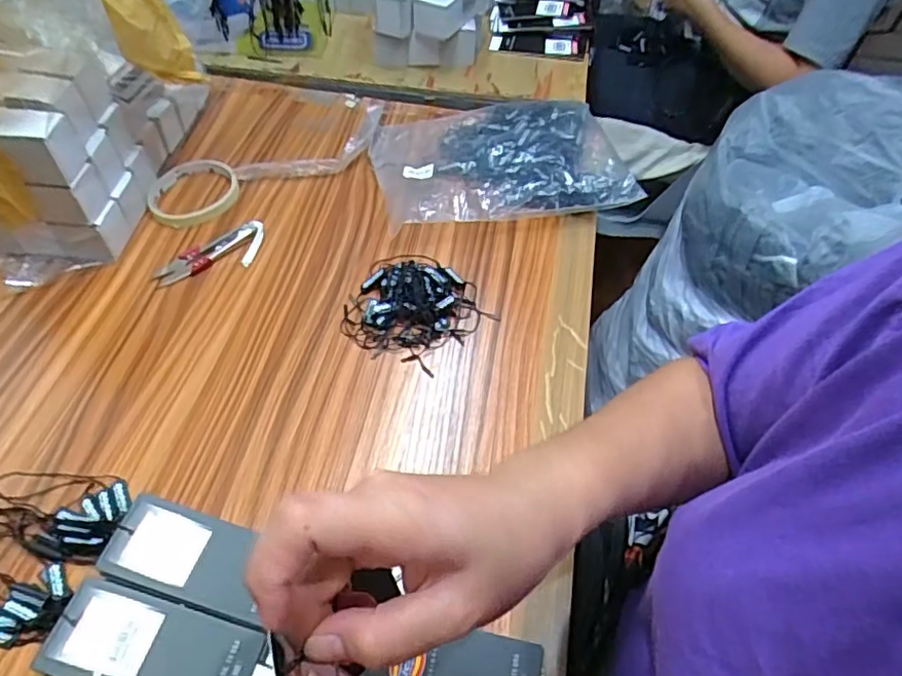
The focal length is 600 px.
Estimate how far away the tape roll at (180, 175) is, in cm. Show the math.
Edge pixels: (147, 207), (238, 178)
Actual span ≈ 9.4 cm
Span in the image = √((238 - 147)² + (207 - 178)²) = 96 px
Depth = focal length · actual span / span in the image = 600 · 9.4 / 96 = 58.8 cm
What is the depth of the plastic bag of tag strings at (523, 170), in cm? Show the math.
Edge pixels: (375, 177), (617, 154)
Actual span ≈ 25.2 cm
Span in the image = √((617 - 375)² + (177 - 154)²) = 243 px
Depth = focal length · actual span / span in the image = 600 · 25.2 / 243 = 62.2 cm
